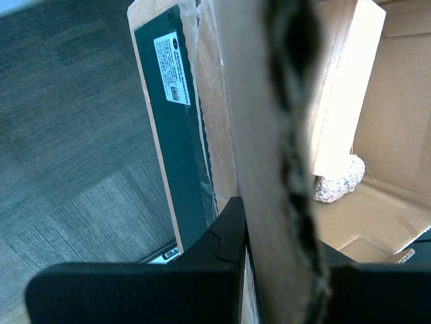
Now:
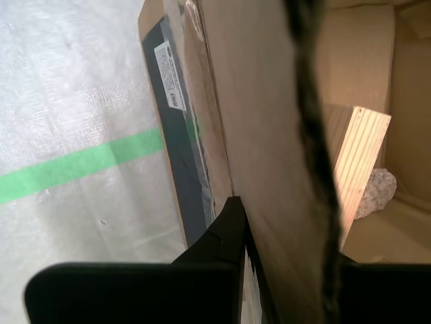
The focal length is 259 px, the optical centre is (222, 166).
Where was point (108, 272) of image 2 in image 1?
on the gripper
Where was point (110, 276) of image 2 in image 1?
on the gripper
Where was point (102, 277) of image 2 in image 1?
on the gripper
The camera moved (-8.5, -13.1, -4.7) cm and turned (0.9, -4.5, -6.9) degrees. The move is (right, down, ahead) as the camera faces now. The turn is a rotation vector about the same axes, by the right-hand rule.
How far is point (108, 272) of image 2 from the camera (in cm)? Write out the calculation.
In image 1: it moves with the camera, so can't triangulate
Depth ≈ 3.1 cm
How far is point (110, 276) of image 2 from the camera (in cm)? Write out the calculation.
In image 1: it moves with the camera, so can't triangulate
Depth ≈ 3.0 cm
